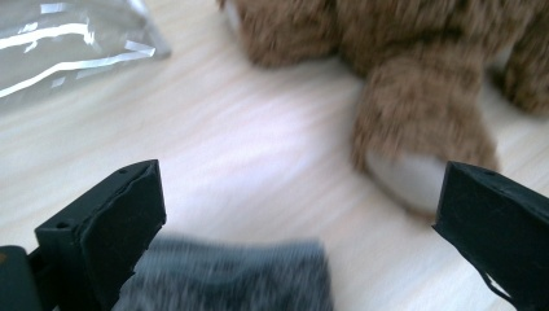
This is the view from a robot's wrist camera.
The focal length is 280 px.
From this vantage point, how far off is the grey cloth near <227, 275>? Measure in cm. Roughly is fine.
Maybe 15 cm.

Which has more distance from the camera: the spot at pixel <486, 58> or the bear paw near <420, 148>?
That's the spot at pixel <486, 58>.

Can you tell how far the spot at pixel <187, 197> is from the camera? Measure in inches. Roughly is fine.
Close to 7 in.

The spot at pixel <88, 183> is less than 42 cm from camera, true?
yes

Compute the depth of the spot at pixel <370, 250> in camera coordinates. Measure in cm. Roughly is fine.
Looks like 16 cm.

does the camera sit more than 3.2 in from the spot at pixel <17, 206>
yes

